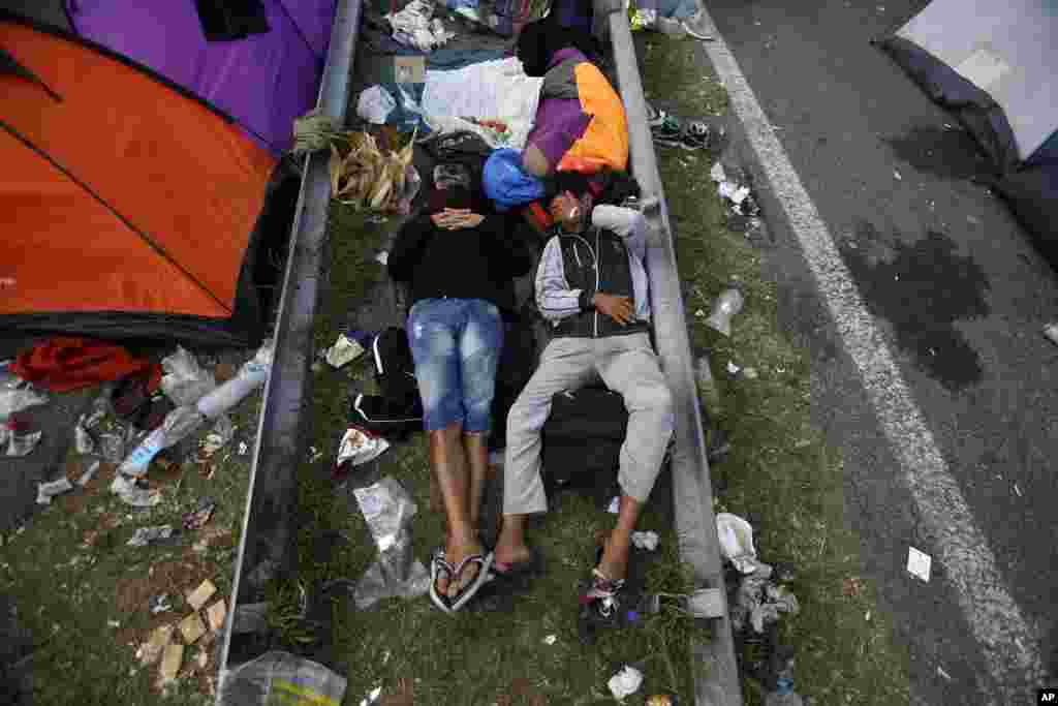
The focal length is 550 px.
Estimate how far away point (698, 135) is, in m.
5.410
